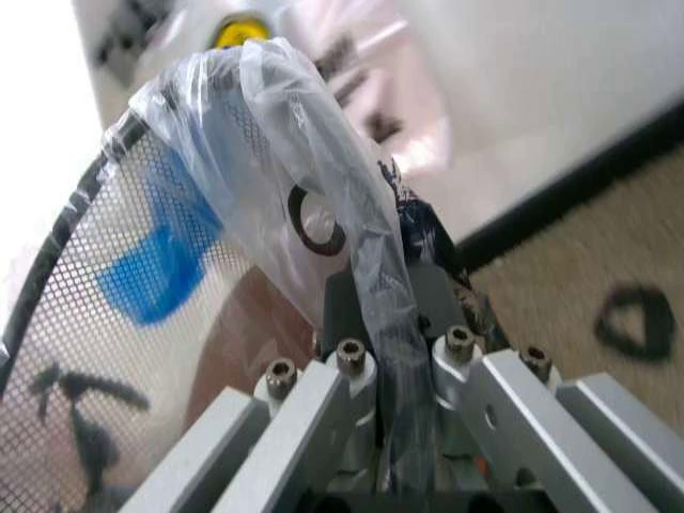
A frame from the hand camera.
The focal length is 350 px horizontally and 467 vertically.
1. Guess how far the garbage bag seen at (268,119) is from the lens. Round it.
roughly 5 in
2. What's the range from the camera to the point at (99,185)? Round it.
roughly 7 in
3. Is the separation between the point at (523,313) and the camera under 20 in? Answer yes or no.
yes
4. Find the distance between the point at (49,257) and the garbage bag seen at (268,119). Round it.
roughly 6 in
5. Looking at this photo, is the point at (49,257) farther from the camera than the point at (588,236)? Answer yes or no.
no
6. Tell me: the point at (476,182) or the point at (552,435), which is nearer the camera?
the point at (552,435)
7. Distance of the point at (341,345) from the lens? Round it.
roughly 4 in
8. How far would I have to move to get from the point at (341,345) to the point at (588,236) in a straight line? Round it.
roughly 17 in
